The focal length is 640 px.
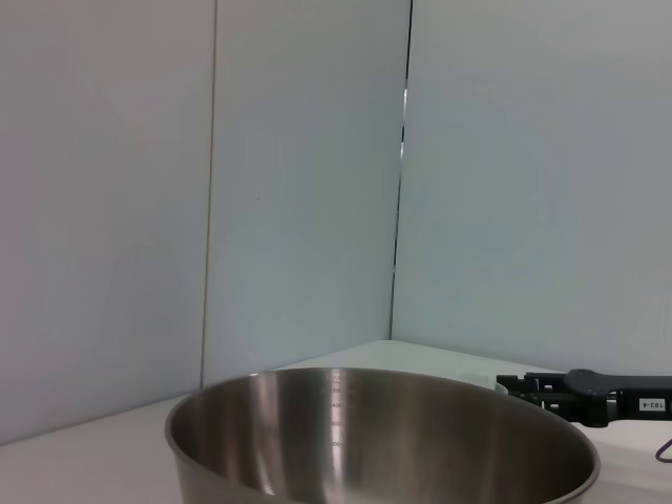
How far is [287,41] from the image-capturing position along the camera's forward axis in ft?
2.43

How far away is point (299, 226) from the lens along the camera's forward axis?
31.23 inches

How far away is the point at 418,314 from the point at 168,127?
1.693 feet

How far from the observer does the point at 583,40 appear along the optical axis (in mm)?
833

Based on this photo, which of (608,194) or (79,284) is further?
(608,194)

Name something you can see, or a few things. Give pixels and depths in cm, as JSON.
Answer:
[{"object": "bowl", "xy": [377, 440], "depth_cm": 42.6}]

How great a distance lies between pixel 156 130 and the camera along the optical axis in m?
0.60

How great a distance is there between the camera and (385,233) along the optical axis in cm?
97.1

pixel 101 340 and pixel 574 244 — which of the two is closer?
pixel 101 340

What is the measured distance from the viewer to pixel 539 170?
34.28 inches

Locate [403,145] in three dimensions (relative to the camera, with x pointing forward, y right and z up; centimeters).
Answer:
(98.7, 11.5, 16.9)

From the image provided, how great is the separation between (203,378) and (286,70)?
0.36m

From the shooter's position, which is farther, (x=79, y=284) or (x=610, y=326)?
(x=610, y=326)

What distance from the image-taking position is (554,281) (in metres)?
0.86

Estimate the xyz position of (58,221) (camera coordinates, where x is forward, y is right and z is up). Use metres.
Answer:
(0.529, -0.222, 0.028)

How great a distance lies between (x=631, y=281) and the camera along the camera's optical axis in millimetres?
809

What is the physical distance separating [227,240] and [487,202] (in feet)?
1.33

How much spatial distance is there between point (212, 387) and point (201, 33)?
0.40 metres
